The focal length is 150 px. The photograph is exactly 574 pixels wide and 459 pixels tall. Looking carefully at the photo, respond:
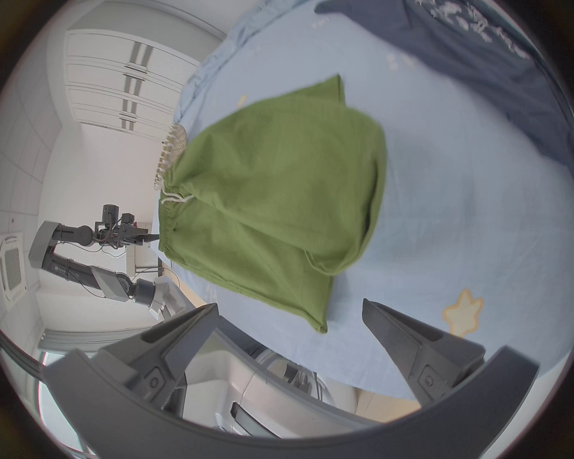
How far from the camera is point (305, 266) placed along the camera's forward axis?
0.138 m

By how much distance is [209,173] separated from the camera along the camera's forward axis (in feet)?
0.784

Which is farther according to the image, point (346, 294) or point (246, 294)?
point (246, 294)

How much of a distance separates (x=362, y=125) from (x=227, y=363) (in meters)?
0.324

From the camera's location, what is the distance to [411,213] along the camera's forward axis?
0.093 metres

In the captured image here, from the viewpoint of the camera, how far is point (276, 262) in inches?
6.15

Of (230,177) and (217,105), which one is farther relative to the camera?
(217,105)

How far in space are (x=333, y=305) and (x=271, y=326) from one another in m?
0.087

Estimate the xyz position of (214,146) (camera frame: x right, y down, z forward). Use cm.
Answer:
(-11.1, -12.7, 20.7)

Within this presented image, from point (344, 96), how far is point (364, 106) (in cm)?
3.0

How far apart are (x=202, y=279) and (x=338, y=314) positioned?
27.1 cm

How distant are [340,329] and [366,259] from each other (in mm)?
66

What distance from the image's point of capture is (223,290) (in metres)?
0.231

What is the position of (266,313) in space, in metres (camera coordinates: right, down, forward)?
(-0.024, 0.100, 0.172)

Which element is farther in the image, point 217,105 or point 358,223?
point 217,105

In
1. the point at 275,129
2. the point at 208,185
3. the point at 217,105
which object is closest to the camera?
the point at 275,129

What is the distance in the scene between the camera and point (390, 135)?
0.102 meters

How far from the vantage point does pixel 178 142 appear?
1.312 feet

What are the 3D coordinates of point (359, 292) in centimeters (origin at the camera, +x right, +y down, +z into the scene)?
(5.9, 5.1, 11.3)

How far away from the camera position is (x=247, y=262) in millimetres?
189

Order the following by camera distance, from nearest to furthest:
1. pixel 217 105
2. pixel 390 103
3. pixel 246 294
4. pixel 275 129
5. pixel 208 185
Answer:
pixel 390 103, pixel 275 129, pixel 246 294, pixel 208 185, pixel 217 105

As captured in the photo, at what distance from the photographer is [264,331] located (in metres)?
0.172

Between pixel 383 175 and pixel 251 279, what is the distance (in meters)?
0.172
